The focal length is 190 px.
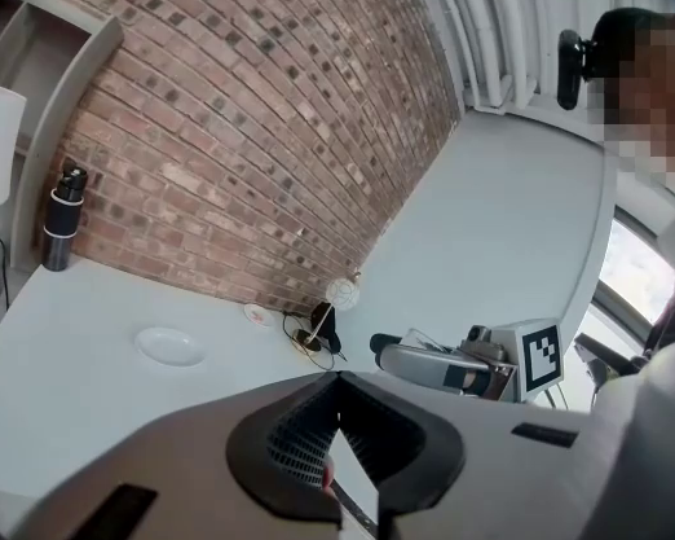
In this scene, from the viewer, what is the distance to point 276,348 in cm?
67.7

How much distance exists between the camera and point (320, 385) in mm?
90

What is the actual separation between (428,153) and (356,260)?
33.74 inches

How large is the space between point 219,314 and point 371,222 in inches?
34.75

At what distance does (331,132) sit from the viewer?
670mm

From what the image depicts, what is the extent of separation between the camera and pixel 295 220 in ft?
2.55

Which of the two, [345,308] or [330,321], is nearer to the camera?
[345,308]

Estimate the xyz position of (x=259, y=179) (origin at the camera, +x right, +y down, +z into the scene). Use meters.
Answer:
(-0.262, -0.307, 0.603)

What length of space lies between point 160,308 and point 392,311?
103.1cm

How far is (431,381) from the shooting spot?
139mm

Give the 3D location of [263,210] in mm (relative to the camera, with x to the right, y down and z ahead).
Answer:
(-267, -217, 667)

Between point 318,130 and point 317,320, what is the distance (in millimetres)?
849

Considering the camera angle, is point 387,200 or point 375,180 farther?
point 387,200

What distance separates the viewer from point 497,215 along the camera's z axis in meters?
0.91

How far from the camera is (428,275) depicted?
3.348 feet

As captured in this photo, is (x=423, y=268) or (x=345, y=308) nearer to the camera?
(x=345, y=308)

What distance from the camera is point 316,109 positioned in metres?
0.58

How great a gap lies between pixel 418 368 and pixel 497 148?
1589 millimetres

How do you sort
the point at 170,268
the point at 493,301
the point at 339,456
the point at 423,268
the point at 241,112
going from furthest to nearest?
1. the point at 423,268
2. the point at 493,301
3. the point at 170,268
4. the point at 241,112
5. the point at 339,456

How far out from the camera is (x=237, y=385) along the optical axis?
422mm

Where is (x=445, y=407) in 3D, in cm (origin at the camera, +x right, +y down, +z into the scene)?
(4.3, 5.4, 6.2)

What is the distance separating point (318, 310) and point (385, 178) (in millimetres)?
792

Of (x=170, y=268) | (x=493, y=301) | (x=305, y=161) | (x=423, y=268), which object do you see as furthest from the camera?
(x=423, y=268)
